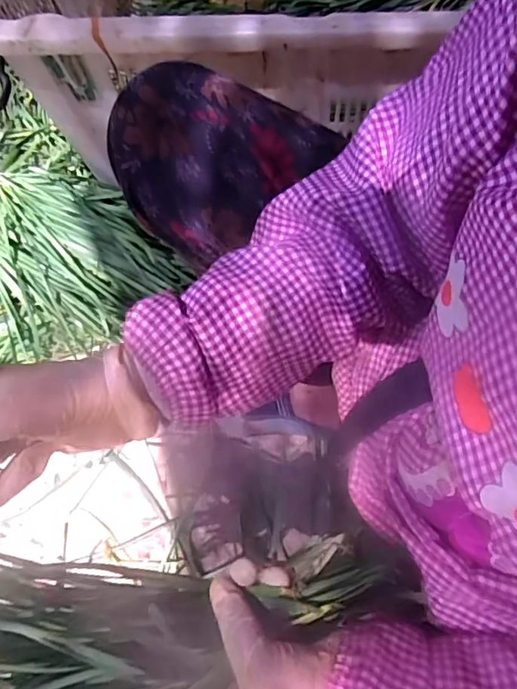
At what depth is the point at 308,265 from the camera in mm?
328

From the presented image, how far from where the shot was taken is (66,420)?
1.006ft

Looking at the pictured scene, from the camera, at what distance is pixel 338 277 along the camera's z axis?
1.084 ft

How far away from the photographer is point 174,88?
372mm

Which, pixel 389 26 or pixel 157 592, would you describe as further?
pixel 389 26

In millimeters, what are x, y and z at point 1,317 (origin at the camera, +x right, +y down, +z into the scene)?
(-330, -41, 684)

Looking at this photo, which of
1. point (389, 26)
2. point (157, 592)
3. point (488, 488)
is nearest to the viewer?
point (488, 488)

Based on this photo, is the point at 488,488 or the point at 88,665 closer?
the point at 488,488

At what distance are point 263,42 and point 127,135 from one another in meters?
0.153

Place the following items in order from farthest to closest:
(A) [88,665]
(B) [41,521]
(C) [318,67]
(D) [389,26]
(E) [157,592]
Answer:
(B) [41,521] > (C) [318,67] > (D) [389,26] > (E) [157,592] > (A) [88,665]

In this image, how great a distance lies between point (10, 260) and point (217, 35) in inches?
16.33

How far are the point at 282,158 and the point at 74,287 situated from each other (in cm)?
40.7

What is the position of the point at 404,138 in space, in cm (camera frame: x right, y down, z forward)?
(9.3, -13.3, 31.1)

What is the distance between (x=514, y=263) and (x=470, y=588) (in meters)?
0.218

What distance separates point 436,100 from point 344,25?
0.601ft

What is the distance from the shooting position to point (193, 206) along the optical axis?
1.267 ft

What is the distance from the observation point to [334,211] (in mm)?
331

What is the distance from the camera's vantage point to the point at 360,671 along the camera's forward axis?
0.324m

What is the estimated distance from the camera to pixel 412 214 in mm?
299

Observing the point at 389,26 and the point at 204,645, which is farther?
the point at 389,26

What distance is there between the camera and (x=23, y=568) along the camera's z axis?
0.335 metres

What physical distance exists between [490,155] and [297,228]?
0.151 meters

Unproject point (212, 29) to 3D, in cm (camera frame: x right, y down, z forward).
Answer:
(-4.0, -27.5, 41.8)
